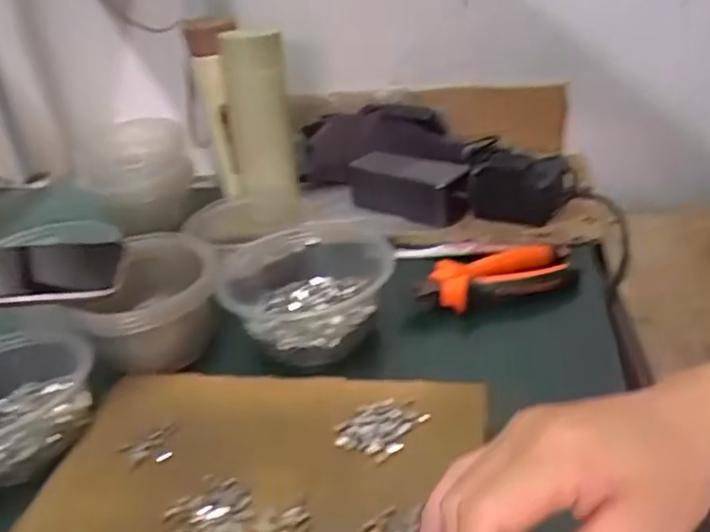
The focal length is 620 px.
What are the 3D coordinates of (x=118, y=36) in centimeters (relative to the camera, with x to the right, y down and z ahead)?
(-31.5, -30.5, 82.6)

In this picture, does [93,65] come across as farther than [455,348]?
Yes

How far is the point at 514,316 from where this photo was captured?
1.680 feet

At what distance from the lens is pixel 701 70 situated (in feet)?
2.111

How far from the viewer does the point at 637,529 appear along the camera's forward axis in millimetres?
227

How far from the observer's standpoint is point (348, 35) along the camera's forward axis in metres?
0.935

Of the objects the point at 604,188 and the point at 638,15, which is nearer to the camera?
the point at 638,15

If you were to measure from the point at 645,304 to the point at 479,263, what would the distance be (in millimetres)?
143

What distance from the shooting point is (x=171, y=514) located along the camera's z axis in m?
0.354

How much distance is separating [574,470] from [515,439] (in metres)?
0.027

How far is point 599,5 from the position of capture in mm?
521

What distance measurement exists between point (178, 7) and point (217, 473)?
1.828 feet

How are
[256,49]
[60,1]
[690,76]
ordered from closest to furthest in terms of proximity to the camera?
[256,49] → [690,76] → [60,1]

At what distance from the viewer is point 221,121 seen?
662mm

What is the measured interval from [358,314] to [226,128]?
0.990 ft

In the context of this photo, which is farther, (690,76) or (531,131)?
(531,131)

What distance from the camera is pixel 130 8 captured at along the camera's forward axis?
0.782 metres

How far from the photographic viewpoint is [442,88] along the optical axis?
0.751 meters

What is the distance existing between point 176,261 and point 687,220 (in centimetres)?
49.4

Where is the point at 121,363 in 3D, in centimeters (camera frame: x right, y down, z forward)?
(-17.4, 7.2, 46.2)

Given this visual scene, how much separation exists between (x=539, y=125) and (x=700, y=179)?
200mm

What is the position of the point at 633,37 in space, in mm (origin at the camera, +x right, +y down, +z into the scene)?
(258, -212, 576)

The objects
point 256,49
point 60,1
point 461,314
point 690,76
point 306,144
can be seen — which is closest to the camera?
point 461,314
